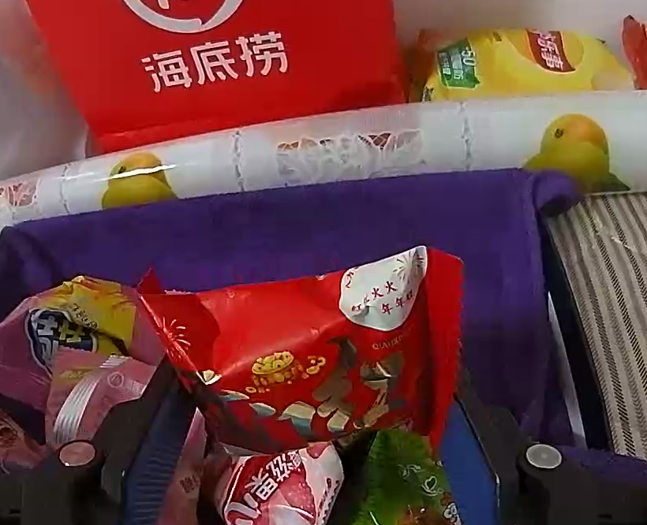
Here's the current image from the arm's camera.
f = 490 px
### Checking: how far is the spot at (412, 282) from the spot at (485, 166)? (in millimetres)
Just about 169 mm.

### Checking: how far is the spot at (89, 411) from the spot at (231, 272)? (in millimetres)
Just about 133 mm.

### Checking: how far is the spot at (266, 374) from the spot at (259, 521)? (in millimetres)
Just about 90 mm.

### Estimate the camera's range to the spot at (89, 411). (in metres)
Looks like 0.144 m.

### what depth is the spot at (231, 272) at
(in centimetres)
Estimated at 26.6 cm.

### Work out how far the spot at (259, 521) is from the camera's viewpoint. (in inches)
Roughly 6.0 in.

